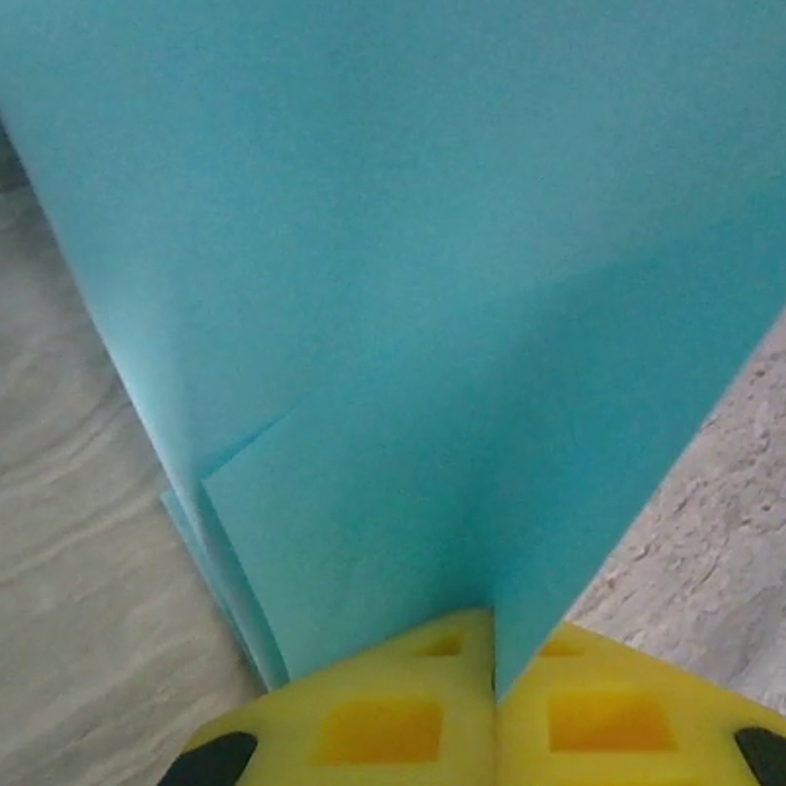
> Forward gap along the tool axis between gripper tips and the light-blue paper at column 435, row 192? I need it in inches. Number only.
0.3
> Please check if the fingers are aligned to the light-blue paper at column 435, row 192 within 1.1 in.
No
